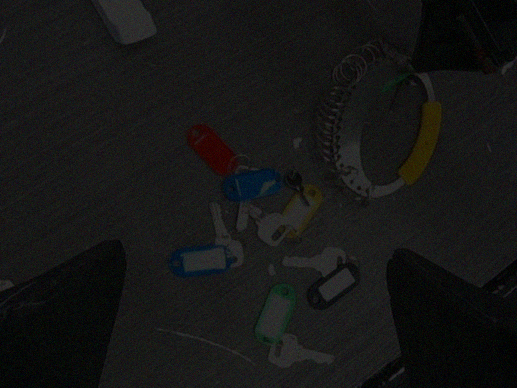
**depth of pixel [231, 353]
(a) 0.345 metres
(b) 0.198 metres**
a

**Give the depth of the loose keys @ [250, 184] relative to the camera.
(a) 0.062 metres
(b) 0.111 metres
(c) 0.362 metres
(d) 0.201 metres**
c

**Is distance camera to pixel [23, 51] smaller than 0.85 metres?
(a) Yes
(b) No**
a

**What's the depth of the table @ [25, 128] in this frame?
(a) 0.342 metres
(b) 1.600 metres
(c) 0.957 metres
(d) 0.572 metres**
a

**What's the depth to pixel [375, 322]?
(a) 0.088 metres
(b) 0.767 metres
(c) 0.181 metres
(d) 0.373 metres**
d

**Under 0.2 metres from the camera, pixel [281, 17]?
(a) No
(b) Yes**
a

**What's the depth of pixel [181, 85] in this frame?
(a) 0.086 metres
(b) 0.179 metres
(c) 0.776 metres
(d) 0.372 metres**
d

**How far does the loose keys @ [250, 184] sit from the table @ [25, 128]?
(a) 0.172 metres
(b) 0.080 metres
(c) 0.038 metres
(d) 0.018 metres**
a

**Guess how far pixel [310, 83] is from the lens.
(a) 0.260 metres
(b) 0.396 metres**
b

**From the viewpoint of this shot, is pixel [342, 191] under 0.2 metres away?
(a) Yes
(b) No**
b

